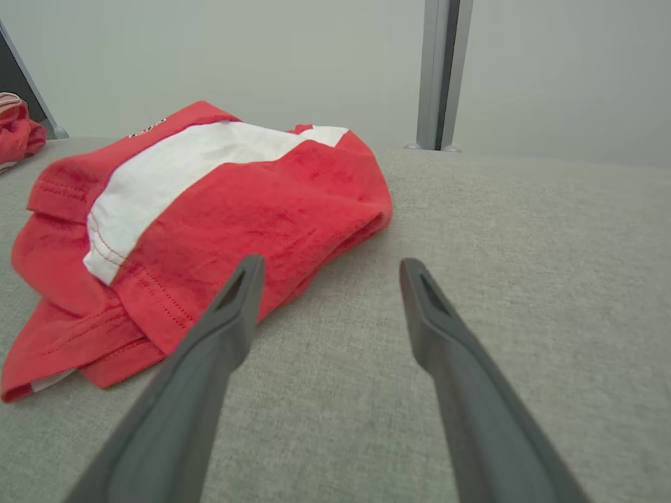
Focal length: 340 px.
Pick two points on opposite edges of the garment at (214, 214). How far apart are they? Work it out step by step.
Real span: about 21.4 cm
Edge pixels: (40, 292), (366, 147)
Span in pixels = sqrt((366 - 40)^2 + (292 - 147)^2) = 357 px
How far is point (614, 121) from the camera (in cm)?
50.3
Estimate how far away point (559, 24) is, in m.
0.457
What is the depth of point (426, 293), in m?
0.091
